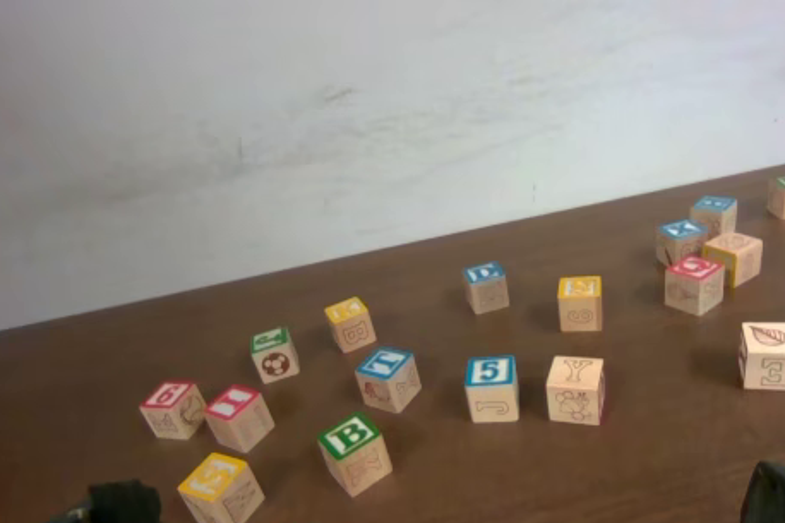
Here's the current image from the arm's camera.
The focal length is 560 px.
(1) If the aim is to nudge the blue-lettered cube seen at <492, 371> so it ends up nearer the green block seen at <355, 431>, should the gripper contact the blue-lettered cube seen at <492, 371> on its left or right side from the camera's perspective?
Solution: right
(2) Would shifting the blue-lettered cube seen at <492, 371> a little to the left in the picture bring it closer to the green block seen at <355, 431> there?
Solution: yes
